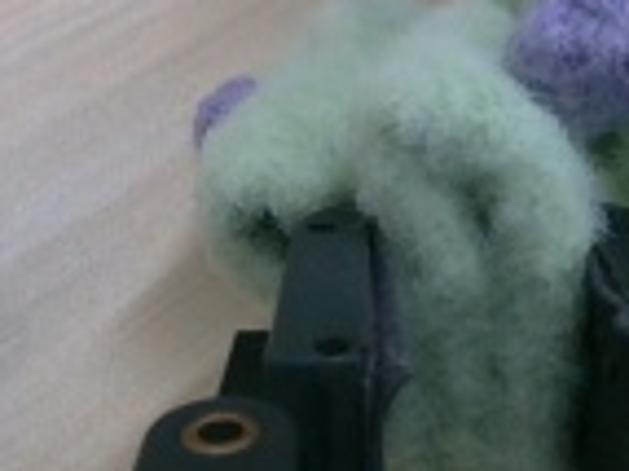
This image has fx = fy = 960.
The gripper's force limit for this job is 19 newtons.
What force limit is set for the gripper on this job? 19 newtons
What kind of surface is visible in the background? A light wood-grain surface
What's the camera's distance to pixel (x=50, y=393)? 14.6 cm
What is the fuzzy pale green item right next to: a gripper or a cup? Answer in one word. Gripper
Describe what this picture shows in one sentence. A blurry close-up shows black gripper parts against a fuzzy pale green item with purple parts, above a light wood-grain surface.
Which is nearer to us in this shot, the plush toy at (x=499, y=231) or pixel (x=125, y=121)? the plush toy at (x=499, y=231)
